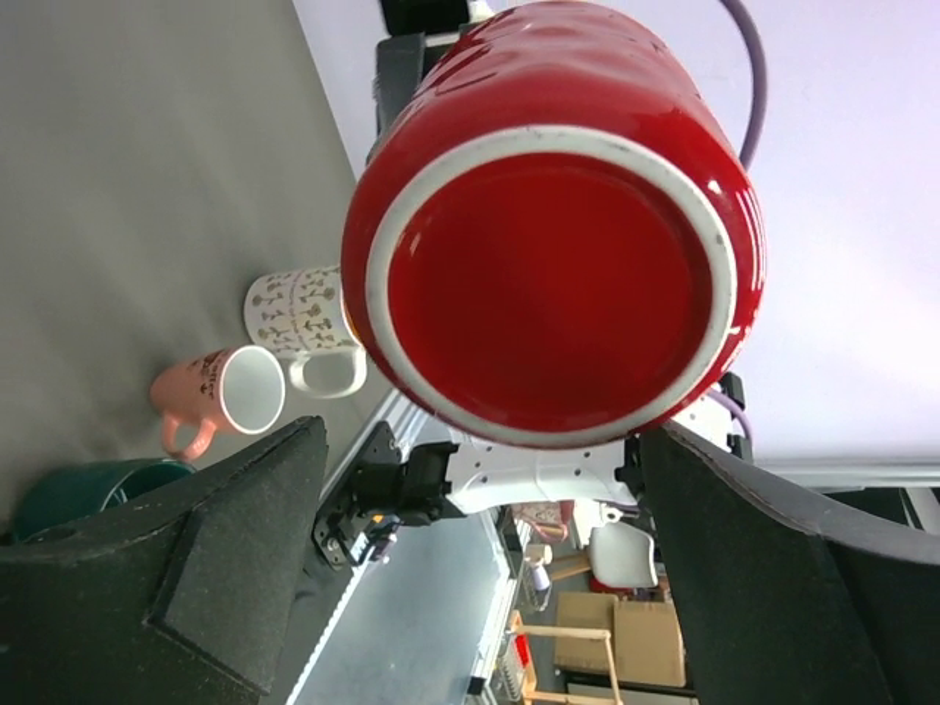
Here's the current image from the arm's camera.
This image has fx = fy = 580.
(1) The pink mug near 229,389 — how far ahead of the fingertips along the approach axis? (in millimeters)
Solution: 175
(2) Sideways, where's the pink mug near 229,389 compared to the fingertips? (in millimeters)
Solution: left 191
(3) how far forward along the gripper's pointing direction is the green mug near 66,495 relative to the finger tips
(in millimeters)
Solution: 74
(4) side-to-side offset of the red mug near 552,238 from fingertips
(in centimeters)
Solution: right 1.2
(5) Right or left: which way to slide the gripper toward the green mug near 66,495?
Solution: left
